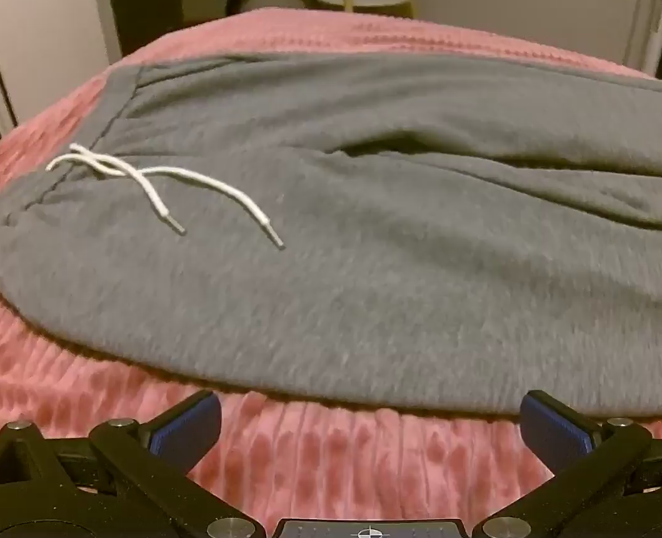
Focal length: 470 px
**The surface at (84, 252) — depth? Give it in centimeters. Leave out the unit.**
28.6

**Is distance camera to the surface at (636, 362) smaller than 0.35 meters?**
Yes.

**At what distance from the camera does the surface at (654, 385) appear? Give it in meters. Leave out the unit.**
0.197

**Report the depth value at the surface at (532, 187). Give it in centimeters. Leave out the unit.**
30.0

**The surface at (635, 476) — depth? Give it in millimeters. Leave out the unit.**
74

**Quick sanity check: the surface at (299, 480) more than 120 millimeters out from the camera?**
Yes.

